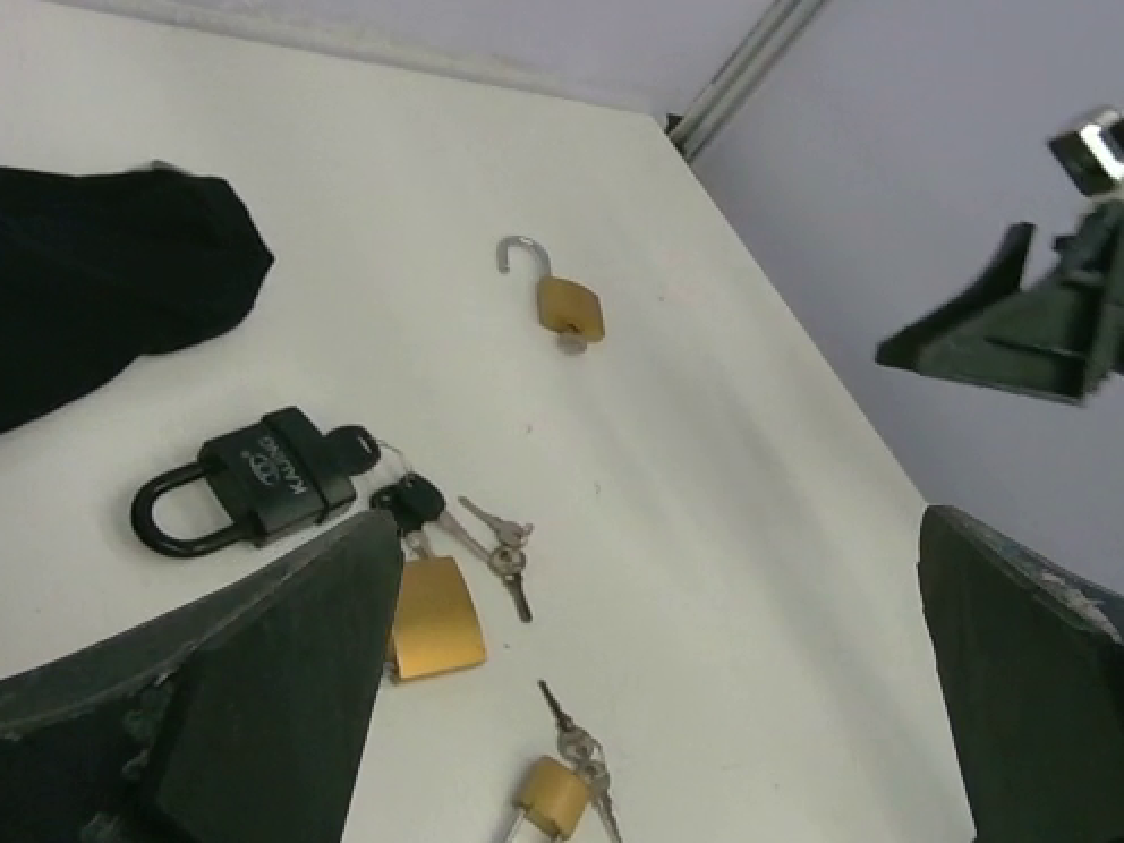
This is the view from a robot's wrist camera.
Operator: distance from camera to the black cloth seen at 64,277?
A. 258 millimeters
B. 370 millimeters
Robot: B
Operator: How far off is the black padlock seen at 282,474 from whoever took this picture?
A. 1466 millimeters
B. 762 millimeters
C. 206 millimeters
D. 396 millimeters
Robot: D
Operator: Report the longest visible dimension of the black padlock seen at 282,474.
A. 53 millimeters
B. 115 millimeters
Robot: B
